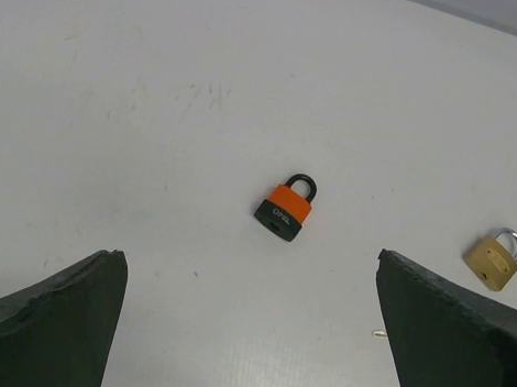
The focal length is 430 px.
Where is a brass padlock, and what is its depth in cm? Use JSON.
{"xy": [494, 264], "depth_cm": 45.3}
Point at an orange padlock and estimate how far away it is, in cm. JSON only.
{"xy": [284, 213], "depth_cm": 41.5}
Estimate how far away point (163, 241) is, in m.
0.406
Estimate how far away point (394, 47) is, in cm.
54.8
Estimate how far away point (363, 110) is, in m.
0.505
